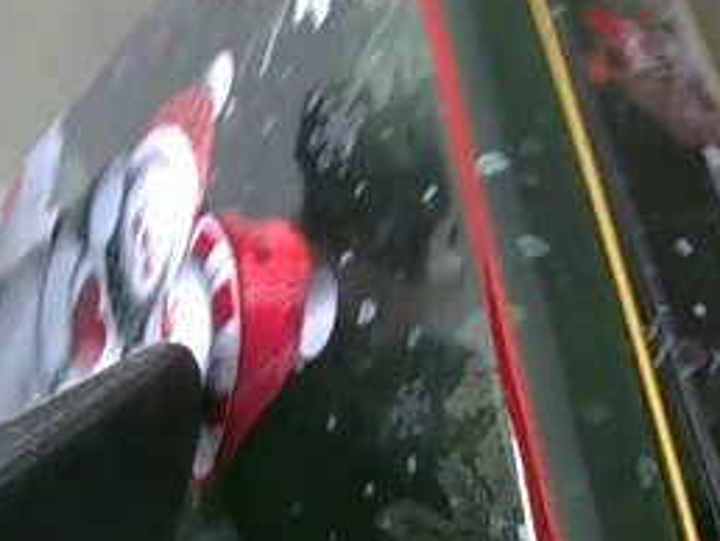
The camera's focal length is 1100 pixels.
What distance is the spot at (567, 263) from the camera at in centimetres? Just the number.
11.2
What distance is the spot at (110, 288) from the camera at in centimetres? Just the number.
18.9
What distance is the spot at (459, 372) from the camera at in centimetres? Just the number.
11.4
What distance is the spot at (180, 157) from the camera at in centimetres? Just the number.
17.6
